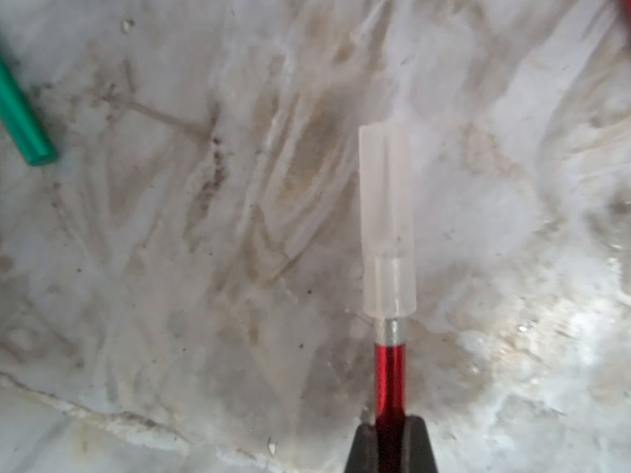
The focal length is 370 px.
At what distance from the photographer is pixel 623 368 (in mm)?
97

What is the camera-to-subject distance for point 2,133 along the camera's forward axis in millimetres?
128

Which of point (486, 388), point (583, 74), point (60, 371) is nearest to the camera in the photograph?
point (583, 74)

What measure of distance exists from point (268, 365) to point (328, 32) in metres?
0.094

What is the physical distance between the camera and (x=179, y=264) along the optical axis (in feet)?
0.403

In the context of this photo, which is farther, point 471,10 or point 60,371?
point 60,371

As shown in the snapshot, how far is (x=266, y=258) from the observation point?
0.116 m

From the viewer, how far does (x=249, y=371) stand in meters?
0.124

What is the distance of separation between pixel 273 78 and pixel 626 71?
3.73 inches

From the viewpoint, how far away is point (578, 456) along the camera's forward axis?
0.343ft

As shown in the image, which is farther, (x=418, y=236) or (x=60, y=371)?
(x=60, y=371)

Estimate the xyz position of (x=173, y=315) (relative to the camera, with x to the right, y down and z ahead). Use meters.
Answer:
(-0.043, 0.023, 0.126)

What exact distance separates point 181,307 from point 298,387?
4.3cm

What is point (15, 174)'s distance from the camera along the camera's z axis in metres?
0.129

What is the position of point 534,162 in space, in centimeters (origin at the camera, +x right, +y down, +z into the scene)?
(6.0, -1.9, 9.4)

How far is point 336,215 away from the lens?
0.109m

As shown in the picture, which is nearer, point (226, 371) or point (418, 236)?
point (418, 236)

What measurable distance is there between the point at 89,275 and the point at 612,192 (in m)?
0.157

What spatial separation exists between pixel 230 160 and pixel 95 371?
80mm

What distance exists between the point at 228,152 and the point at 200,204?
17 mm

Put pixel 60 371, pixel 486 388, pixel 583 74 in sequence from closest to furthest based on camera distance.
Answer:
pixel 583 74 → pixel 486 388 → pixel 60 371

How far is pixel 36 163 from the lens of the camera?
0.401ft

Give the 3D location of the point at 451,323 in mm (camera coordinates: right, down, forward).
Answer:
(41, 25, 107)
